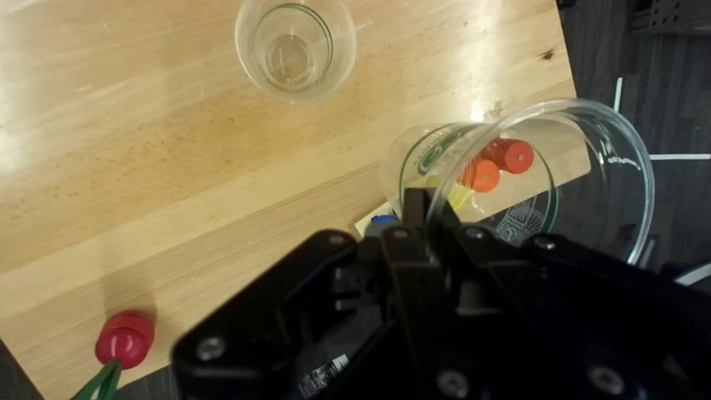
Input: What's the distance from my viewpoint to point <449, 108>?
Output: Approximately 47.4 centimetres.
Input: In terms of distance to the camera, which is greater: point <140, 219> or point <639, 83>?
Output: Probably point <639, 83>.
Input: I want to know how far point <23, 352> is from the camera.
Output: 42.8 centimetres from the camera.
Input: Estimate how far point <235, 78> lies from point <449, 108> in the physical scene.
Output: I get 24.0 centimetres.
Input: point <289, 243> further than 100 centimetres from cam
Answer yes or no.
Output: No.
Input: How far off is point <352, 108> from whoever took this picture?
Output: About 45.3 centimetres from the camera.
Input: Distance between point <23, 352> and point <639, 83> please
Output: Just about 190.5 centimetres.
